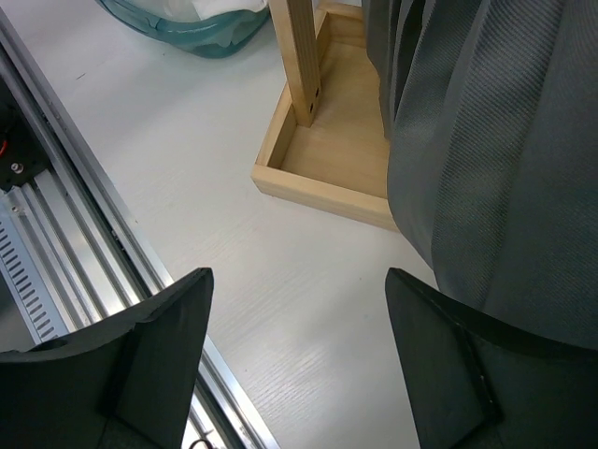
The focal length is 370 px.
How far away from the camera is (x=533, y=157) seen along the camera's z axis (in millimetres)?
99

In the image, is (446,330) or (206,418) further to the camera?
(206,418)

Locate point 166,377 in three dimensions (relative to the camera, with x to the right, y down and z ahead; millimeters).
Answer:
(-37, 41, 99)

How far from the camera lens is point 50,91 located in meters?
0.514

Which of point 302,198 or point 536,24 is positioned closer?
point 536,24

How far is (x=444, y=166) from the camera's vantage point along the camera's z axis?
0.126m

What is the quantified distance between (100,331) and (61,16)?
2.164 ft

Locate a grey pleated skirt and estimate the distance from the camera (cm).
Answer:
[505,168], 11.4 cm

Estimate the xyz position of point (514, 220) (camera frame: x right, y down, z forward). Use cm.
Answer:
(6.5, -0.3, 11.2)

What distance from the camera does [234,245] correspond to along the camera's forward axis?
0.424 m

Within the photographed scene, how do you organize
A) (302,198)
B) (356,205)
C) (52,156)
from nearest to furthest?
(356,205) → (302,198) → (52,156)

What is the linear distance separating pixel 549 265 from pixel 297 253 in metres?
0.319

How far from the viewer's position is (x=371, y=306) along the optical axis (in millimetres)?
389

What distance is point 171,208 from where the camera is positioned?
1.461 feet

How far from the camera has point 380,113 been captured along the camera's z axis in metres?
0.438

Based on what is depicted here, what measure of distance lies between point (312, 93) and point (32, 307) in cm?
41.6

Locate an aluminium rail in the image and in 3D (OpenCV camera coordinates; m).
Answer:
(56, 243), at (-0.307, 0.019, 0.451)

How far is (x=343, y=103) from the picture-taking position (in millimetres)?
447
